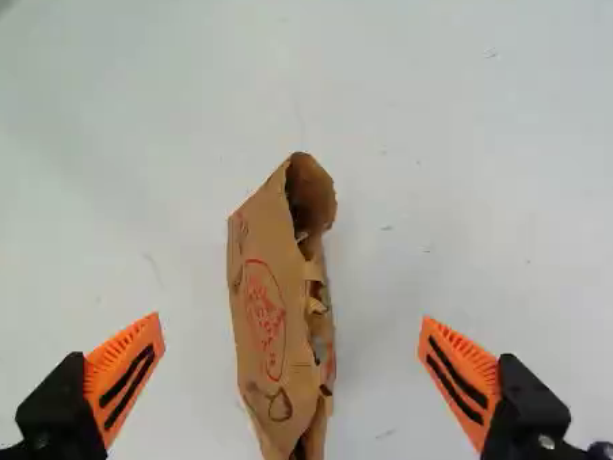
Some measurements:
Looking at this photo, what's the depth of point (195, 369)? 0.622 meters
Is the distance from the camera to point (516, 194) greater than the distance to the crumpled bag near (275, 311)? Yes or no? yes
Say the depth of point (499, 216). 0.677 meters
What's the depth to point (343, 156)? 0.683 meters
